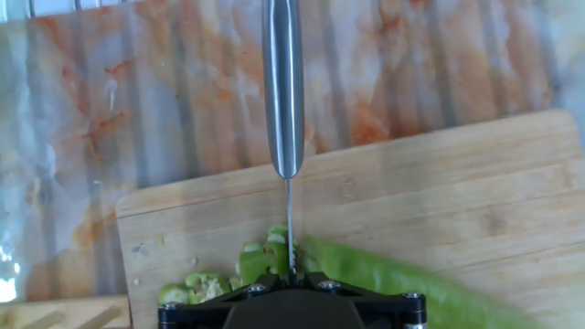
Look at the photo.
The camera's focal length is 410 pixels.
**Question:** Where in the image do you see the bamboo cutting board, and how far from the camera (in centimeters)? Return JSON.
**Answer:** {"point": [457, 191], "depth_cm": 29.4}

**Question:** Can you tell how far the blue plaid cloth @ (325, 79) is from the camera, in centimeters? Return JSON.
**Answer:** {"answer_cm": null}

**Question:** Locate a long green chili and estimate the distance from the camera (centimeters). Return JSON.
**Answer:** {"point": [384, 272], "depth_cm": 28.9}

